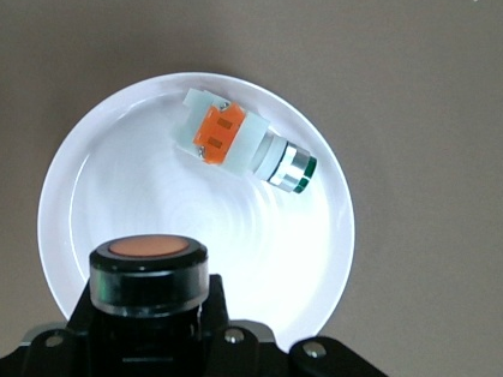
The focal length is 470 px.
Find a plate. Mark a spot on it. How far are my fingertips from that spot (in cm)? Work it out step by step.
Where the fingertips would meet: pixel (154, 299), depth ≈ 16.4 cm
Plate: pixel (119, 177), depth ≈ 28.7 cm
Ahead = object depth − fingertip depth = 28.7 − 16.4 = 12.3 cm
Right of the fingertips ≈ -3.0 cm
Down from the fingertips ≈ -3.1 cm
Total distance = √(ahead² + right² + down²) = √(12.3² + (-3.0)² + (-3.1)²) = 13.0 cm
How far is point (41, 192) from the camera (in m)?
0.29
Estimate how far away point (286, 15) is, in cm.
28.1
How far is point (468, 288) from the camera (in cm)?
27.8
